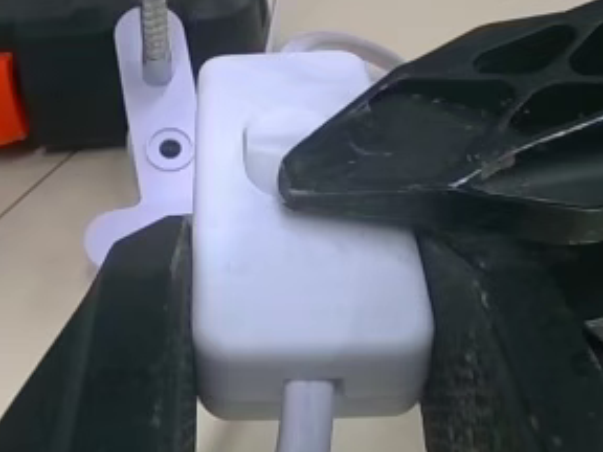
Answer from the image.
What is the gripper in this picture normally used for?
Grasping and holding objects
From the camera, how far is the spot at (258, 245)? In inches, please.
About 3.4 inches
Let me know the depth of the spot at (302, 224). In inches, please.
About 3.5 inches
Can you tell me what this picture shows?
A close-up of black gripper fingers around a white, rounded box-like device with a cord coming out of it, above a light tiled surface.
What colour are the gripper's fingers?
Black
From the camera, how far is the spot at (572, 342)? In inches, please.
About 2.7 inches
